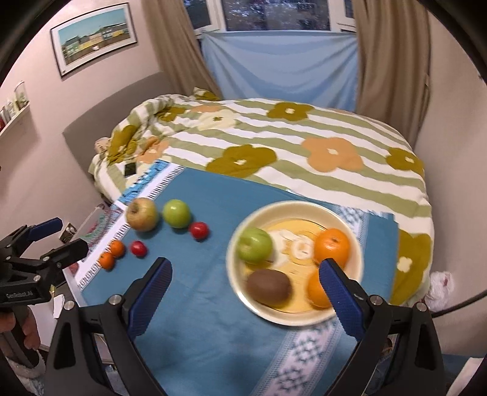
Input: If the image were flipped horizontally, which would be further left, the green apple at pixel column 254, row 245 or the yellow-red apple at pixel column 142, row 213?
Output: the green apple
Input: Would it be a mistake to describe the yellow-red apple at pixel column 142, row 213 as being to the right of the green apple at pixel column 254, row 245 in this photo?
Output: yes
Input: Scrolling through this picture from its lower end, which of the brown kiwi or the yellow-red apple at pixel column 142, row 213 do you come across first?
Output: the brown kiwi
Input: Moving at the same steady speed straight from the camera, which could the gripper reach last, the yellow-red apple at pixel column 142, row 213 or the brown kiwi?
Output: the yellow-red apple
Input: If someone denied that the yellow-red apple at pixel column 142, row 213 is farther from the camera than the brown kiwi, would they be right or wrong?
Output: wrong
